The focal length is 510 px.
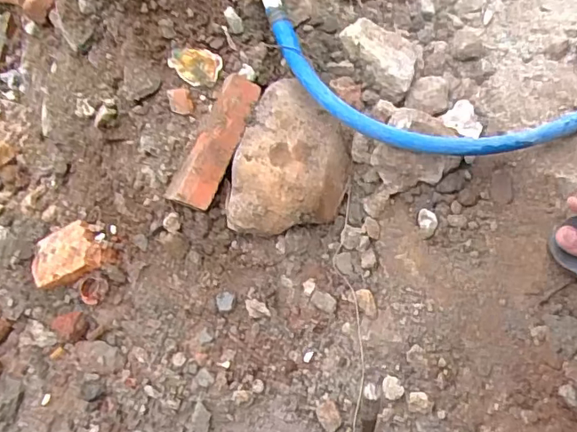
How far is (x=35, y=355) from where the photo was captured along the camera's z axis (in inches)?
29.58

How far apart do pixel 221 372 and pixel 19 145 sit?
21.52 inches

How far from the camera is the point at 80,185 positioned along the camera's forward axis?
2.613 ft

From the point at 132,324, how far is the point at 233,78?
1.213 feet

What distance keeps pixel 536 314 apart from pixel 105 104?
62.8 centimetres

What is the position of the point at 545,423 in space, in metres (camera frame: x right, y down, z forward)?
(0.274, 0.222, 0.537)

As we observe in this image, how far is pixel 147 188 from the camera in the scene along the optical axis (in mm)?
744

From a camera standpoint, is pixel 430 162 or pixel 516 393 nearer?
pixel 516 393

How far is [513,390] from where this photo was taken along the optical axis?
567 millimetres

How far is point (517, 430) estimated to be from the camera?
0.554 m

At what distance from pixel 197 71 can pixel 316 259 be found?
0.304 m

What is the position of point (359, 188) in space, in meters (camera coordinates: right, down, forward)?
(0.099, -0.038, 0.706)

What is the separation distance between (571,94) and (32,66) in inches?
32.43

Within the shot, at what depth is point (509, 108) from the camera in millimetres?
716

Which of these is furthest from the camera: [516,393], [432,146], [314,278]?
[314,278]

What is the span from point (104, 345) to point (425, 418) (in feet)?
1.436

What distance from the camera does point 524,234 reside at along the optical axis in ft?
2.118

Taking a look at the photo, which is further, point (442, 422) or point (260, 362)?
point (260, 362)

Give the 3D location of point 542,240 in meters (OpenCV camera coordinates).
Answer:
(0.321, 0.031, 0.632)

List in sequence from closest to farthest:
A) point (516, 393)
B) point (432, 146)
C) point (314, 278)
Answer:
point (516, 393)
point (432, 146)
point (314, 278)

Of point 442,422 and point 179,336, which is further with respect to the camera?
point 179,336

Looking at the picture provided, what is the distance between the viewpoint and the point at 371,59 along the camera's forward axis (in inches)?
27.63

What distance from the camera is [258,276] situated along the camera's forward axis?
0.706 meters
